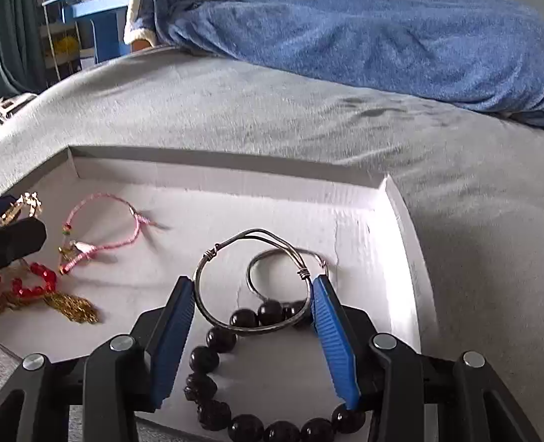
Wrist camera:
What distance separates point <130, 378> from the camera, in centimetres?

6.6 cm

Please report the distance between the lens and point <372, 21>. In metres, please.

0.658 m

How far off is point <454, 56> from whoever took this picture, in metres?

0.605 m

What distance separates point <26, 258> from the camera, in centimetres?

17.3 cm

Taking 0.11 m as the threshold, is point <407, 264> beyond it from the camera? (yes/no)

Yes

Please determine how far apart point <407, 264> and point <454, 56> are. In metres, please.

0.743 m

